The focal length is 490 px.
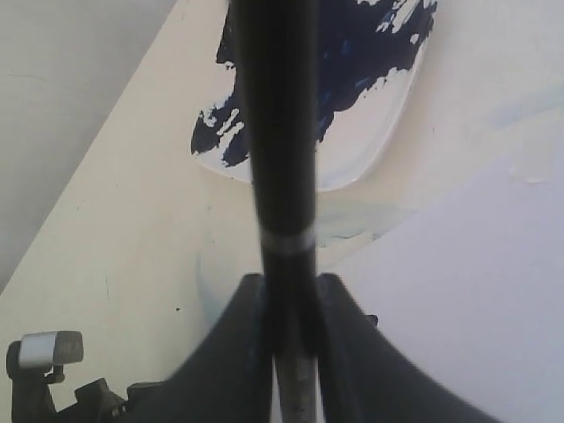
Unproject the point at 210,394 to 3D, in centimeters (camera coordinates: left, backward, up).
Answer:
(1.0, -7.3, -2.6)

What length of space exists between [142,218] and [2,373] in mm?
509

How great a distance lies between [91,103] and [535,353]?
750 millimetres

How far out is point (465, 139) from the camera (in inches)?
10.69

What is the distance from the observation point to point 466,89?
27.7cm

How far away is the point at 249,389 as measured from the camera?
0.08 meters

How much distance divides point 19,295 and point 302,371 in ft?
3.02

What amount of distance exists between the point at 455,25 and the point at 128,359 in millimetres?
441

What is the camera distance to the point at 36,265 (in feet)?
2.79

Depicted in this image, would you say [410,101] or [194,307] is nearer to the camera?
[410,101]

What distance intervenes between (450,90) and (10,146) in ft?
2.50

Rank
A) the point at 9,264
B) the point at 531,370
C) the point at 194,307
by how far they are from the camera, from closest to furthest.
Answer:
the point at 531,370 → the point at 194,307 → the point at 9,264

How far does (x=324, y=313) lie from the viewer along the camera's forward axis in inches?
3.86

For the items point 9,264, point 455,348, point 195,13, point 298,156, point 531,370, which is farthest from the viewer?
point 9,264

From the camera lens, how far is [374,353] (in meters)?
0.08

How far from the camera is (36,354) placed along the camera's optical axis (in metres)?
0.34

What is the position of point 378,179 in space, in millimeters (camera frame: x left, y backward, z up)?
(-62, -314, 20)

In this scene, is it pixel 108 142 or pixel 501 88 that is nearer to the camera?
pixel 501 88

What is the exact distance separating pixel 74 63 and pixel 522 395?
0.72m

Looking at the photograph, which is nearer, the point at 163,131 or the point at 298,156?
the point at 298,156

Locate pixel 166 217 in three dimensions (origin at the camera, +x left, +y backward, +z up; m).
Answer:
(0.123, -0.524, -0.006)

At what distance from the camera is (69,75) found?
2.439ft

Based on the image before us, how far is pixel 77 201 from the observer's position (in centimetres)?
75.8
